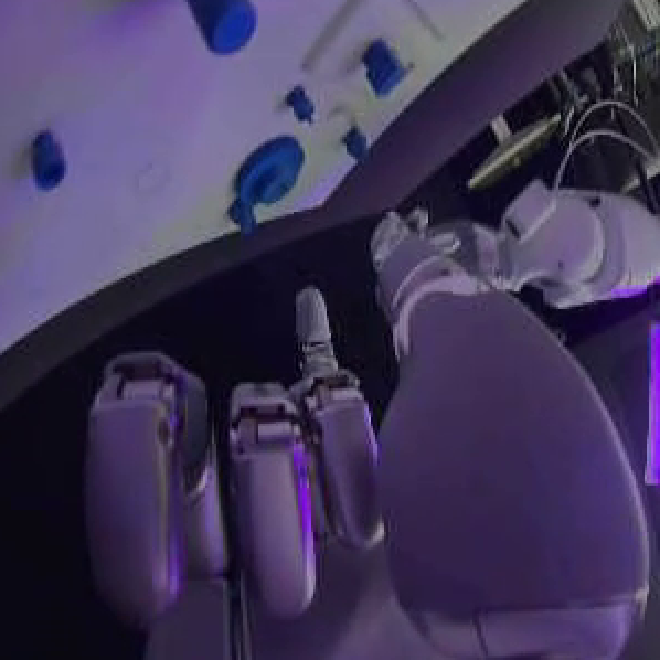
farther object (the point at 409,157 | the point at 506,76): The point at 409,157
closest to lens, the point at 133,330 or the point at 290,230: The point at 133,330
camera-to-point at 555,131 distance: 113 centimeters
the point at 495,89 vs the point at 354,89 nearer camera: The point at 354,89
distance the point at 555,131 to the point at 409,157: 135 centimeters
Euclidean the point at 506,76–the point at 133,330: 56 centimeters
